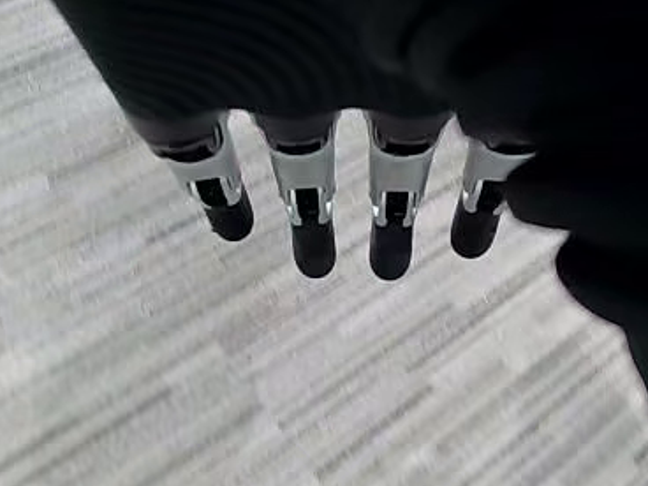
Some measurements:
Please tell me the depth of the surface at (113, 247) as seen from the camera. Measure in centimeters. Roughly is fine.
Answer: 57
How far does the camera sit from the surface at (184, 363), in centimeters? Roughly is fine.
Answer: 54
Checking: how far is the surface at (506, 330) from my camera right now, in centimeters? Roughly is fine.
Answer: 61
